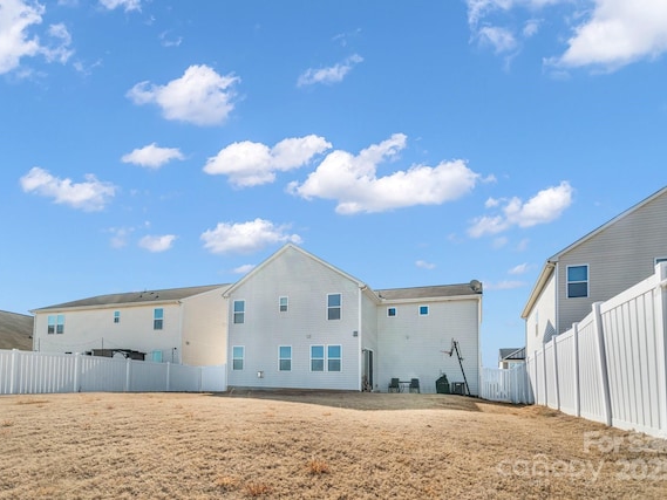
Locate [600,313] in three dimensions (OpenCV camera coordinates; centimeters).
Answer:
(384, 91, 885)

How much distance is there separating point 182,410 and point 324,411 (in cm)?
258

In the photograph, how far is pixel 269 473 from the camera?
20.6 ft

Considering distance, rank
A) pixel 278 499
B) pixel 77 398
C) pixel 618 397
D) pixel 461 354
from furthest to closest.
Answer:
pixel 461 354 > pixel 77 398 > pixel 618 397 > pixel 278 499

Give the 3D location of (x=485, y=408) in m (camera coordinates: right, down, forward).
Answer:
(4.43, 4.61, 17.86)

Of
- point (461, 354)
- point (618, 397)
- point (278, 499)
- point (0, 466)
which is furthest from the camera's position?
point (461, 354)

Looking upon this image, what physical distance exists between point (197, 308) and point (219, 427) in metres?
28.2

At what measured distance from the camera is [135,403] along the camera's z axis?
1257 centimetres

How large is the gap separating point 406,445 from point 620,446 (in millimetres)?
2369

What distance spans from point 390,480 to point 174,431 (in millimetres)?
3243

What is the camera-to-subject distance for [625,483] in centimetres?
569

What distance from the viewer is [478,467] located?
6.44 m

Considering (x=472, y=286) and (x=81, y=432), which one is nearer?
(x=81, y=432)

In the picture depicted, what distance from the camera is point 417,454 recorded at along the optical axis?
6889mm

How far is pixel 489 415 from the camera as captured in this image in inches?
487

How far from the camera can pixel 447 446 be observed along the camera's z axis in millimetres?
7286

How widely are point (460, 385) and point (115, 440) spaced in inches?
951

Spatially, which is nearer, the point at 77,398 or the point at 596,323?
the point at 596,323

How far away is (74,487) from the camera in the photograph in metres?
6.05

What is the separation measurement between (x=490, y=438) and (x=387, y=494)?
8.52 ft

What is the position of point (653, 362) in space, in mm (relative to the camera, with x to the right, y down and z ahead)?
(3445, 1213, 6625)

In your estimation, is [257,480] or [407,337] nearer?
[257,480]

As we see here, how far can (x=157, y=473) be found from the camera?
20.6 ft
